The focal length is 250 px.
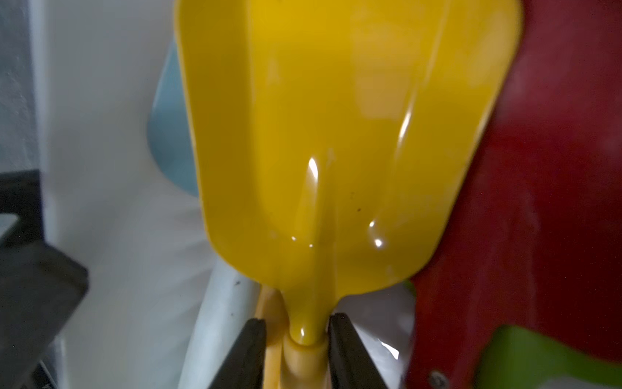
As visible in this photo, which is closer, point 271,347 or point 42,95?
point 42,95

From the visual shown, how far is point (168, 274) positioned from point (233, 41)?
85 millimetres

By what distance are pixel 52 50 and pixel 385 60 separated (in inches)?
3.20

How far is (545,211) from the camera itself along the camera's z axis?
2.49 inches

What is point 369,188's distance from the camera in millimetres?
75

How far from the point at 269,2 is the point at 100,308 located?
0.104 meters

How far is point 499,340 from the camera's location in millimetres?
69

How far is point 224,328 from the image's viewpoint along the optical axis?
3.46 inches

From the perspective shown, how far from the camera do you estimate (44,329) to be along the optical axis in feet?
0.184

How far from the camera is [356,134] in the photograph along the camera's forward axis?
0.069m

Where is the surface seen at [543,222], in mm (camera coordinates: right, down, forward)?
(57, 7, 64)

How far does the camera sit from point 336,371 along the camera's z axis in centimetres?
7.5

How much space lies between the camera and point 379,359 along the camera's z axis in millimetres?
101

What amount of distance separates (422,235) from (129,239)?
0.099m

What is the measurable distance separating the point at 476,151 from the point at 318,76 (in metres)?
0.045

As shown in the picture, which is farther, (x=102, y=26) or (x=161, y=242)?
(x=161, y=242)

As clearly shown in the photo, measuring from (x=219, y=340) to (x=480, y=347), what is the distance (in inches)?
3.31

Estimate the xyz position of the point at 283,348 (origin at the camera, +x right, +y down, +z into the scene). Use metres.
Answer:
(-0.009, 0.047, 0.079)

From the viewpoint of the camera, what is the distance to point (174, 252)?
0.098 metres

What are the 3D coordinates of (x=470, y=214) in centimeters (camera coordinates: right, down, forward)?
(4.3, 0.5, 7.0)
